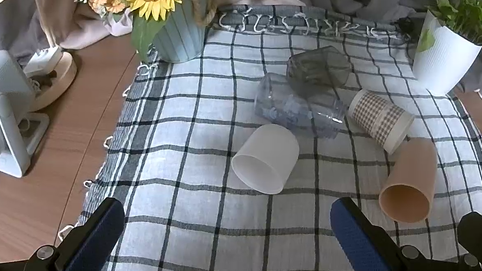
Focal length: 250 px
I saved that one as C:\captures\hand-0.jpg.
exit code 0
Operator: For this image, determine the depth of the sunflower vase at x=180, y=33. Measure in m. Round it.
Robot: 0.42 meters
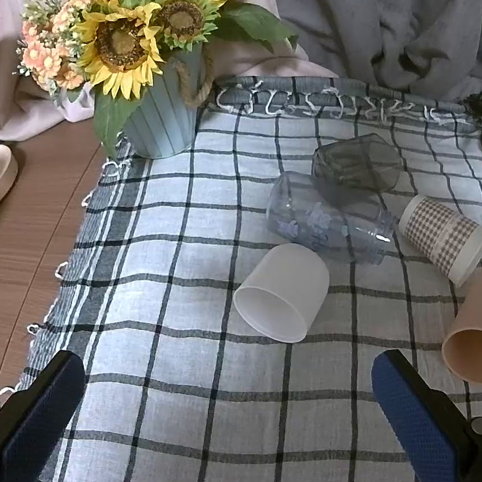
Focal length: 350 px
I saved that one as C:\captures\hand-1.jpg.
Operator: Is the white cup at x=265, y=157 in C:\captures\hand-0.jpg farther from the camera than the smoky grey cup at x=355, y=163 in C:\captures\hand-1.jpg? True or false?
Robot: false
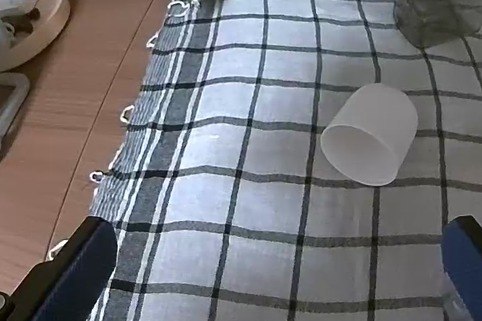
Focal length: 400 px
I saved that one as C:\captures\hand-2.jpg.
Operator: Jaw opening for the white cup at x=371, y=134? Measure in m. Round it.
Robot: 0.06 meters
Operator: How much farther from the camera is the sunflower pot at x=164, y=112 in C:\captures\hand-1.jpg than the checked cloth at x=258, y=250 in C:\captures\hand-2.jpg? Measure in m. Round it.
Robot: 0.11 meters
